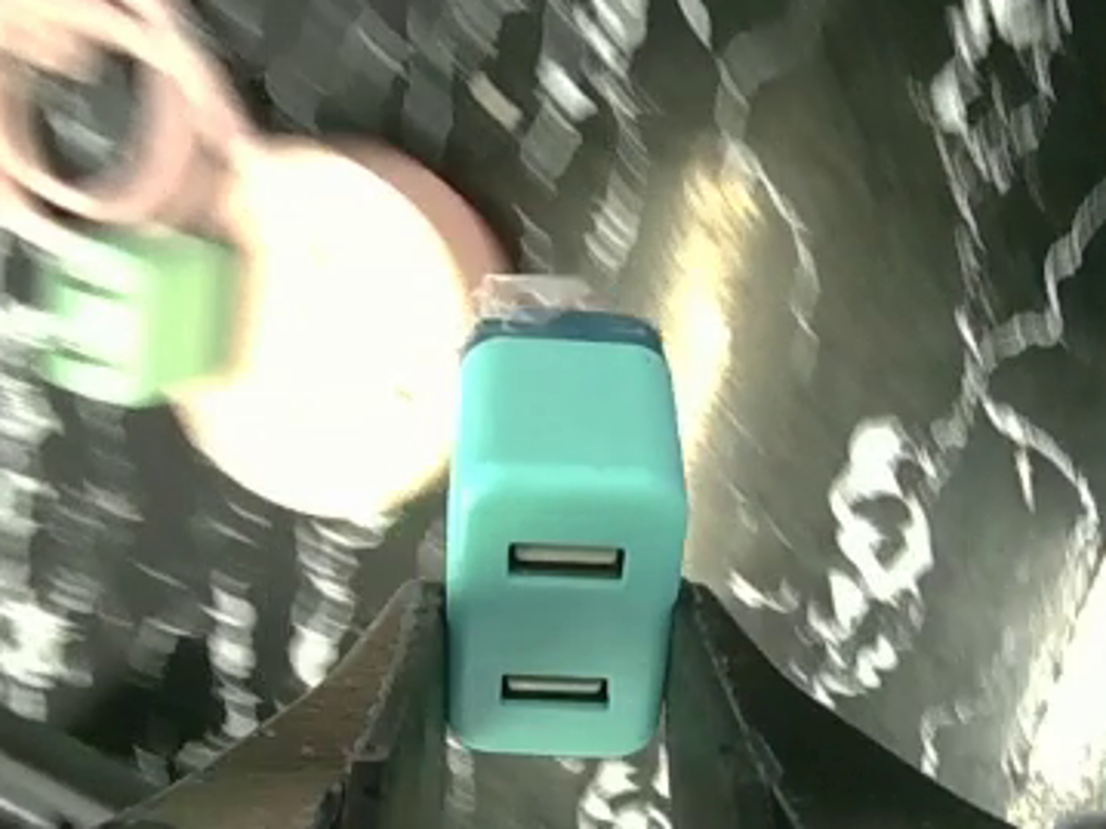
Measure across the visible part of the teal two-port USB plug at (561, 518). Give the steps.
True span ~ 2.5 cm
Edge pixels: (447, 510), (686, 527)
Span in the image = sqrt((686 - 447)**2 + (527 - 510)**2) = 240 px
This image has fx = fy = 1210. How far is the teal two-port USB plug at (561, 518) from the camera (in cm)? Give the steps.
Distance = focal length * true span / span in the image = 1210 * 2.5 / 240 = 12.6 cm
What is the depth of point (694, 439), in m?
0.319
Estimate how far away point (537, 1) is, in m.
0.311
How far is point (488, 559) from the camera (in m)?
0.128
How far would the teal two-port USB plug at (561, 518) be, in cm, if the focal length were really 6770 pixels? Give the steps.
Distance = focal length * true span / span in the image = 6770 * 2.5 / 240 = 70.5 cm
